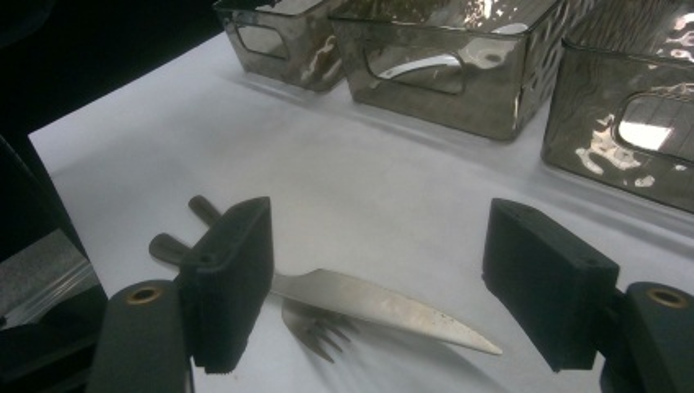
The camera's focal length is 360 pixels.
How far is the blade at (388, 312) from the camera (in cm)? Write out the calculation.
Actual size ~ 1.6 cm
Edges: (385, 325), (394, 292)
Size in the image = sqrt((394 - 385)**2 + (325 - 292)**2) = 34 px
Distance = focal length * actual size / size in the image = 360 * 1.6 / 34 = 16.9 cm
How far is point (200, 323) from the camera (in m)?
0.068
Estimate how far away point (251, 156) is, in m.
0.306
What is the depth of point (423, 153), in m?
0.258
